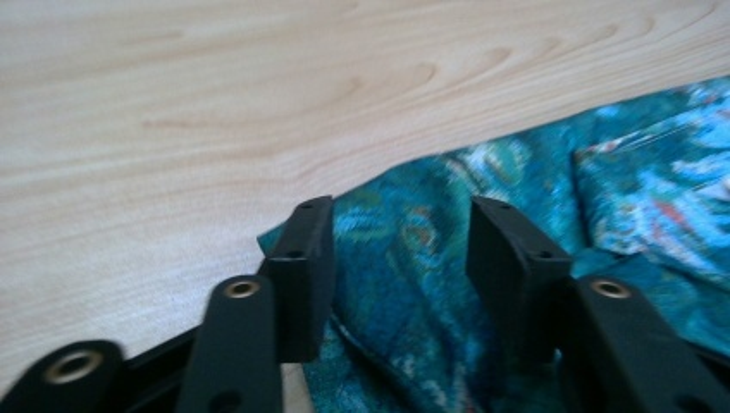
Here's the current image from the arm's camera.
nearer the camera, pixel (219, 121) or pixel (567, 262): Pixel (567, 262)
further back: pixel (426, 336) or pixel (310, 253): Pixel (426, 336)
pixel (324, 370) z-depth: 11.0 cm
sensor-to-pixel (88, 291) distance: 12.1 cm
depth to pixel (389, 296): 11.5 cm
d(pixel (310, 253), pixel (219, 121)): 11.2 cm
